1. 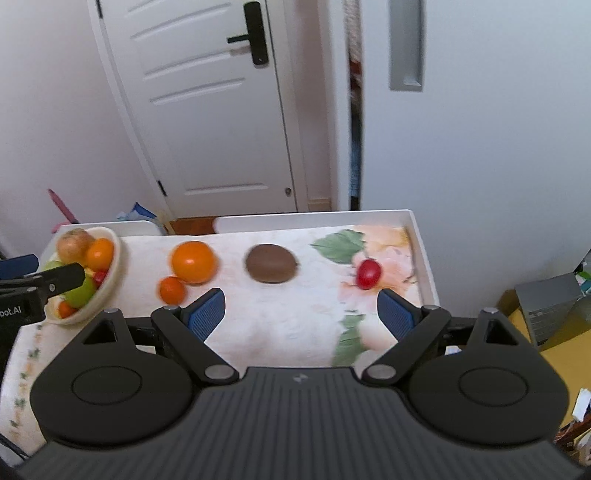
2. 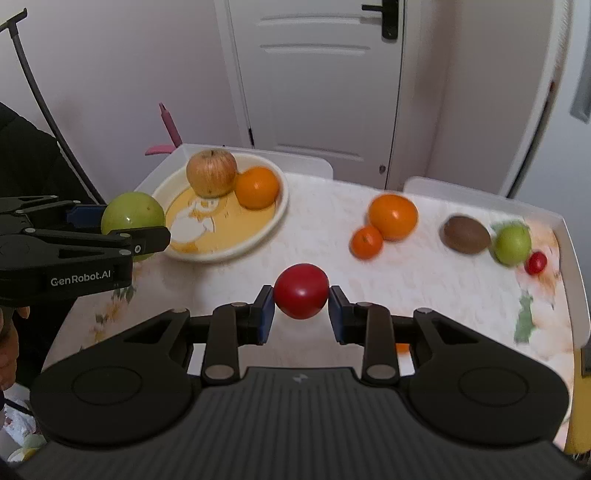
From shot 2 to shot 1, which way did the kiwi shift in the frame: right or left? Left.
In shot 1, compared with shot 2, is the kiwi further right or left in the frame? Left.
